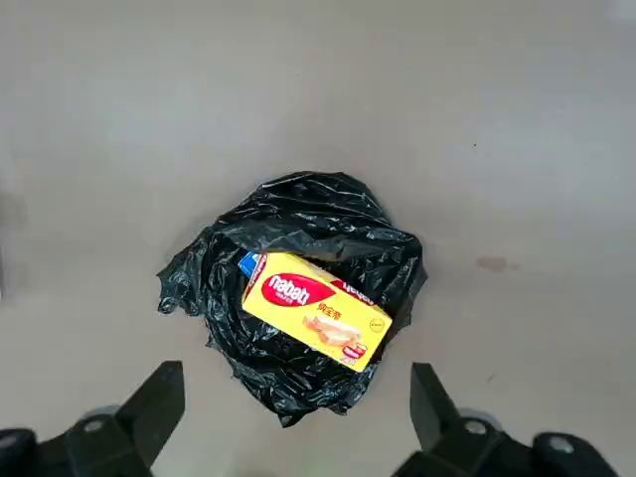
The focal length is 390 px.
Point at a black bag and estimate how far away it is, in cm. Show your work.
Position in the image: (323, 218)
Endpoints: (232, 364), (380, 206)
Apparent size = sqrt((380 - 232)^2 + (364 - 206)^2) = 216 px
True size ≈ 33.2 cm
Distance from the camera = focal length * true size / apparent size = 390 * 33.2 / 216 = 59.9 cm
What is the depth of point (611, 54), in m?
0.564
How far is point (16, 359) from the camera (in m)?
0.657
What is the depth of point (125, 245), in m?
0.615
